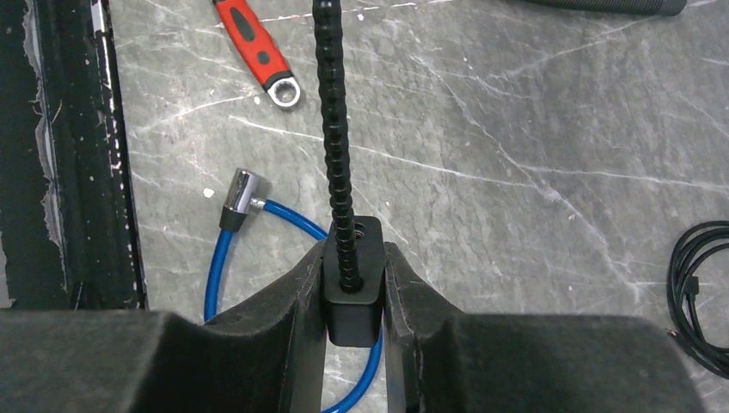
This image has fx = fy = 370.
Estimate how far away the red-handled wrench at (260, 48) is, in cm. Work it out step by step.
Physical size ≈ 3.5 cm
Opposite edges: (244, 59), (273, 40)
Apparent size = √((273 − 244)² + (59 − 40)²) = 35 px
Distance from the camera = focal length × physical size ÷ apparent size = 370 × 3.5 ÷ 35 = 37.0 cm
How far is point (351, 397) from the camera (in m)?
0.37
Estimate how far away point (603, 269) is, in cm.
40.6
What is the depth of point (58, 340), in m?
0.03
